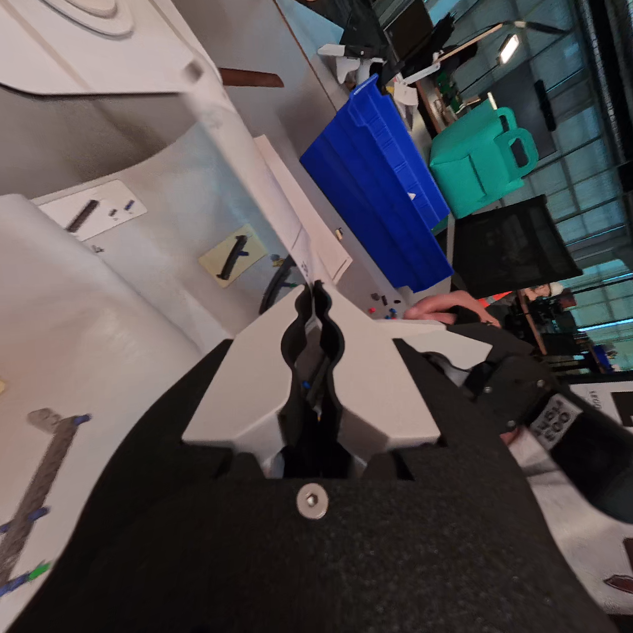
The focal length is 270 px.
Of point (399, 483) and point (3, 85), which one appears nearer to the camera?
point (399, 483)

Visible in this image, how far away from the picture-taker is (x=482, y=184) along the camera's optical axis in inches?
42.72

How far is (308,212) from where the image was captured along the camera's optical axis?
1.146ft

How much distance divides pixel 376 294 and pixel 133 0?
402mm

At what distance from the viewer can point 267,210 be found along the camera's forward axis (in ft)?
0.421

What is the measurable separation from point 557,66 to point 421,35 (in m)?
2.497

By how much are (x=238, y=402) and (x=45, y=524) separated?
128 millimetres

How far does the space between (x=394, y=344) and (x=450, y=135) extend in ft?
4.705

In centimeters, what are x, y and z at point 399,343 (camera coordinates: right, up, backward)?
(3.0, -1.0, -9.5)

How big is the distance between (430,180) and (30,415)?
61.4 centimetres

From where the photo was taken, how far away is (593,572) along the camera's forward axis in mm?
304

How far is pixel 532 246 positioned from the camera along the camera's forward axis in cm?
113.7

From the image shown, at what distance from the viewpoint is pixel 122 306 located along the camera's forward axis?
154 millimetres

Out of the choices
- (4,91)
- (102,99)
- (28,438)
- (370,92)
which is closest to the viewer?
(28,438)

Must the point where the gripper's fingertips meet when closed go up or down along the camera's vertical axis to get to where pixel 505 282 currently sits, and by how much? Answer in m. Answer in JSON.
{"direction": "up", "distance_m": 0.128}

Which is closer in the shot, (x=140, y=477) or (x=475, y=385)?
(x=140, y=477)

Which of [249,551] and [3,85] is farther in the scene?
[3,85]

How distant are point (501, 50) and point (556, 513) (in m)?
6.541

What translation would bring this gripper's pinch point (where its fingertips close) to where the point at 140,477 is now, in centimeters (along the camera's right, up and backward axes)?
(-3.7, -4.9, 9.6)

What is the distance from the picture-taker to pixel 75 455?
12.8cm

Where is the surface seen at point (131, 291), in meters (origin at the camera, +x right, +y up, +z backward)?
(-0.113, 0.015, -0.161)

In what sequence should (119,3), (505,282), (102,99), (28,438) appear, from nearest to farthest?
1. (28,438)
2. (102,99)
3. (119,3)
4. (505,282)

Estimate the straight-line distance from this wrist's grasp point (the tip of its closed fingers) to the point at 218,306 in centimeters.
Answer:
10.0

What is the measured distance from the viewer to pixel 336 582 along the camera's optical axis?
41 millimetres

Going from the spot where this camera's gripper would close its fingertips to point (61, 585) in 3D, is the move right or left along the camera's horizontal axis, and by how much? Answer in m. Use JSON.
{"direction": "left", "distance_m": 0.041}

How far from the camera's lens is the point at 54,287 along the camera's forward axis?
0.451 ft

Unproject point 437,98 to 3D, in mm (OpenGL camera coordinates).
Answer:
(1239, 2225, -2709)
